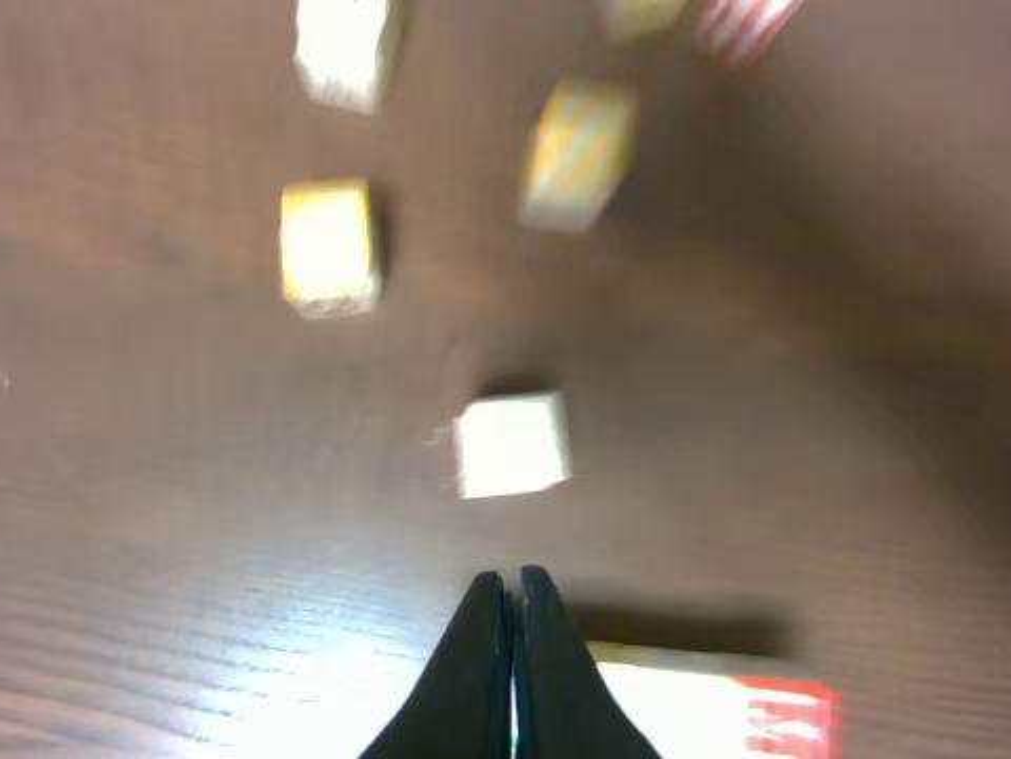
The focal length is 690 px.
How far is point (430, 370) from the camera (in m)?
0.286
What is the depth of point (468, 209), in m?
0.299
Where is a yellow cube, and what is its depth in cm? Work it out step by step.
Pixel: (329, 266)
Endpoints: (281, 252), (373, 246)
Span in pixels = sqrt((373 - 281)^2 + (252 - 246)^2) = 92 px
True span ≈ 3.5 cm
Distance from the camera = focal length * true span / span in pixels = 690 * 3.5 / 92 = 26.2 cm
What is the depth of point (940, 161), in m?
0.306
